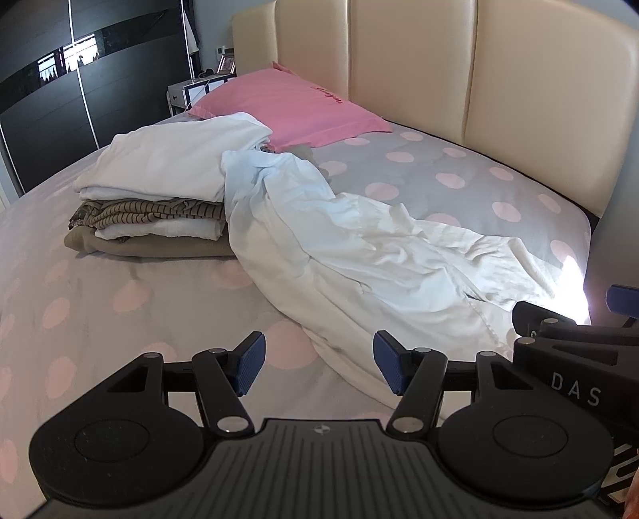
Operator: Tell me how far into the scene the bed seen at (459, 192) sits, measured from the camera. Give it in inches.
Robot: 23
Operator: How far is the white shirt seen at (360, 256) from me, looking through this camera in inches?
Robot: 17
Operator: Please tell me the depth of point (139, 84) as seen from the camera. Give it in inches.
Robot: 70
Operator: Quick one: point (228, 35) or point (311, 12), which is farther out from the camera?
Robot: point (228, 35)
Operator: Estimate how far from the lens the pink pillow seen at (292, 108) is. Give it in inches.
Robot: 31
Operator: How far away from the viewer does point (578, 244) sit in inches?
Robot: 18
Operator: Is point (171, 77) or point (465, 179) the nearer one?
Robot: point (465, 179)
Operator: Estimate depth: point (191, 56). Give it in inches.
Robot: 76
